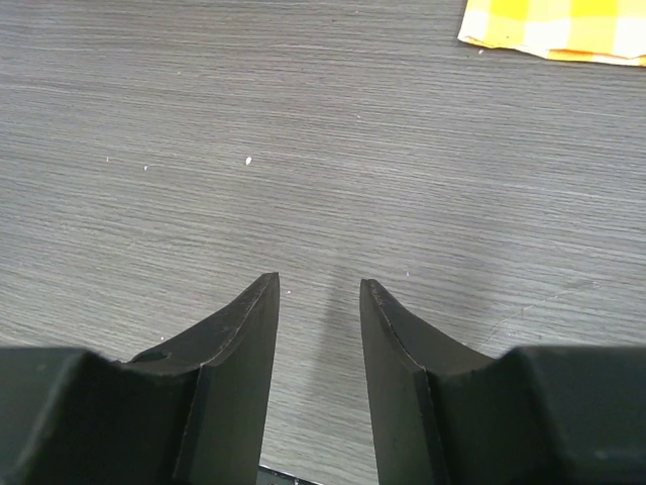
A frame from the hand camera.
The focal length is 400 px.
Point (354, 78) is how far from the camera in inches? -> I'd estimate 10.8 inches.
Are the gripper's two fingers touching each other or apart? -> Apart, with a gap between them
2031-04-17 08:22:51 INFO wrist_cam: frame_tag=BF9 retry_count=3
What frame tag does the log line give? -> BF9
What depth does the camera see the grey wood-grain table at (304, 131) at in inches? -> Somewhere near 10.8 inches.
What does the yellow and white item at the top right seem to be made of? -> It seems to be made of woven fabric.
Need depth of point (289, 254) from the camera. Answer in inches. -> Close to 10.2 inches.
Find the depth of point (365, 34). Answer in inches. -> Close to 10.9 inches.
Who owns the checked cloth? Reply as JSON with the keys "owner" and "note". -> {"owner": null, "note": "The photo doesn't show who owns the cloth."}
